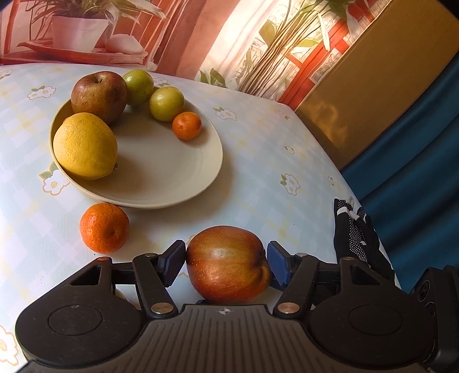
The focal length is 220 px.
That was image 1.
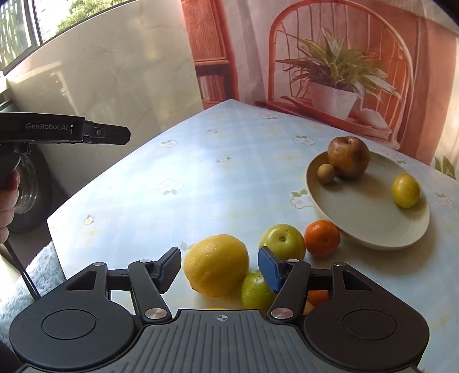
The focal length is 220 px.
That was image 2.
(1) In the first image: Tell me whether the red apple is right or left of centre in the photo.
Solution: left
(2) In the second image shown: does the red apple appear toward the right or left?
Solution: right
